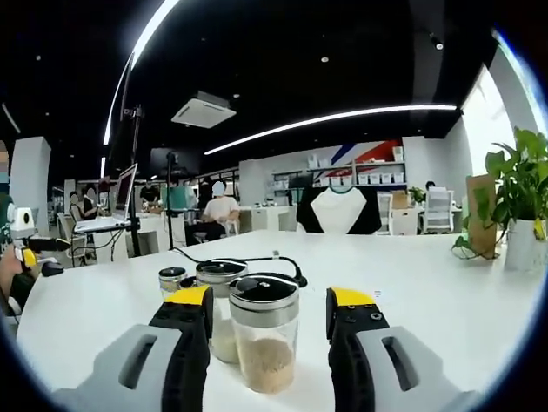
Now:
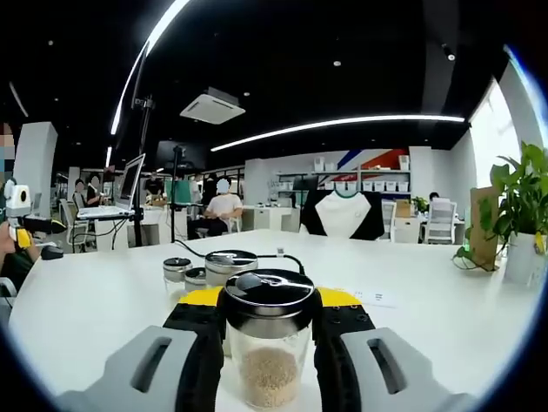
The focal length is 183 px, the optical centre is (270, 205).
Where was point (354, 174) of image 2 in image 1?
[349, 169]
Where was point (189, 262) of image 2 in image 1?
[183, 271]
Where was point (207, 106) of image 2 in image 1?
[198, 111]
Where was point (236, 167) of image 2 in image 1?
[230, 169]
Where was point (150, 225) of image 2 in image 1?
[148, 232]
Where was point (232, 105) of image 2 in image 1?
[223, 108]
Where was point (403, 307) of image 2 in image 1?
[402, 303]
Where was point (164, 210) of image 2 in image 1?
[161, 217]
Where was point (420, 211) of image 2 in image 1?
[417, 201]
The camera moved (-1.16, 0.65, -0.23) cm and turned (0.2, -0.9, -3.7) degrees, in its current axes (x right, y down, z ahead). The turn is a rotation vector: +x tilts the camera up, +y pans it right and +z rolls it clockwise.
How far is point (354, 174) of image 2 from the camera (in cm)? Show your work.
In image 1: (349, 169)
Lens distortion: too large to triangulate
Depth by eye ≈ 476.5 cm
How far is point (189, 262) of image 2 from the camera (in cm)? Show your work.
In image 1: (183, 271)
Lens distortion: too large to triangulate
Depth by eye ≈ 23.9 cm
